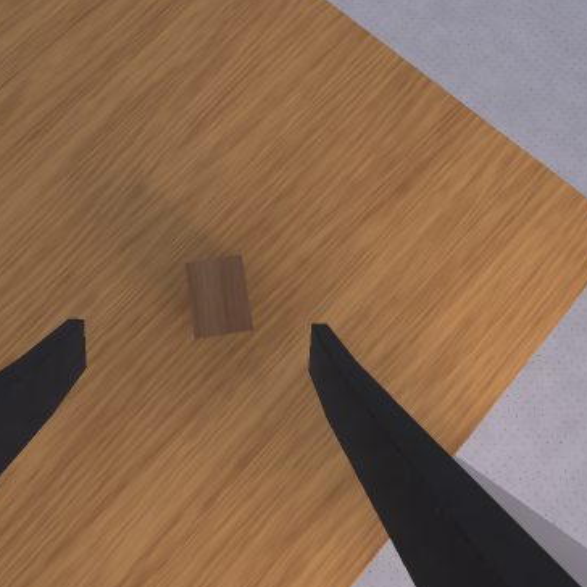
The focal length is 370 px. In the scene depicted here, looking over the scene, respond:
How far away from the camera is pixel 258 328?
1.009 ft

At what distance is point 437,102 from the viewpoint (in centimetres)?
33.4

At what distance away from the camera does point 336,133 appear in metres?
0.320

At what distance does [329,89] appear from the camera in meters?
0.321

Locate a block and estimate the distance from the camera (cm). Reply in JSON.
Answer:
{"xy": [218, 297], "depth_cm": 24.7}

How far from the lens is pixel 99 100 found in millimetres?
291

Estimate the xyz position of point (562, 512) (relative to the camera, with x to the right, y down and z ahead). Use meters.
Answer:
(0.640, 0.513, 1.141)

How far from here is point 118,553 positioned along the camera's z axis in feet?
0.951

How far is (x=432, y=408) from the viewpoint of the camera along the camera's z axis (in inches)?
12.80

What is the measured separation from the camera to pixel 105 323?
0.951ft
